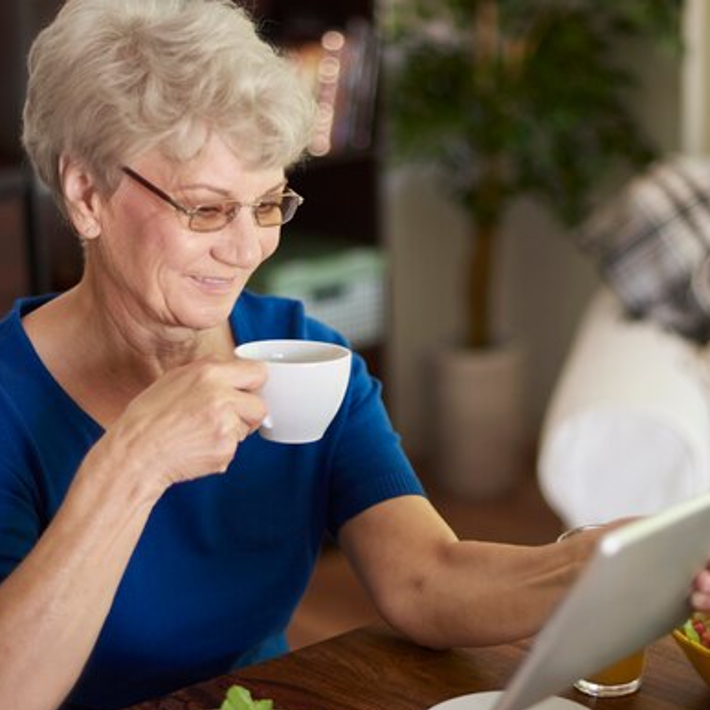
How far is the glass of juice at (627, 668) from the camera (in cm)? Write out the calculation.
Edges: (593, 525), (612, 698)
Physical size ≈ 14.1 cm
Size in pixels = sqrt((612 - 593)^2 + (698 - 525)^2) = 174 px
Focal length ≈ 2620 px
Distance = focal length * physical size / size in pixels = 2620 * 14.1 / 174 = 212.3 cm
